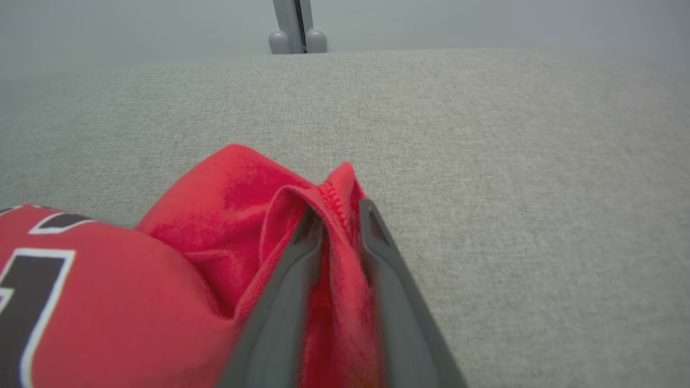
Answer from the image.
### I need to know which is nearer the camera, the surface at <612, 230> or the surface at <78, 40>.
the surface at <612, 230>

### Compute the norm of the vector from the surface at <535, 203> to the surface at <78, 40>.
31.5 inches

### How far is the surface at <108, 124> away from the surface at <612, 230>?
13.4 inches

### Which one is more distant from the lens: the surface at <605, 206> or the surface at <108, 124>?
the surface at <108, 124>

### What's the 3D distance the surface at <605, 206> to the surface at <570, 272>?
2.1 inches

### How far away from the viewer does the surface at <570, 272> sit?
4.9 inches

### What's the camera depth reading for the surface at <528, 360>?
4.2 inches

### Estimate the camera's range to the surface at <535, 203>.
5.7 inches

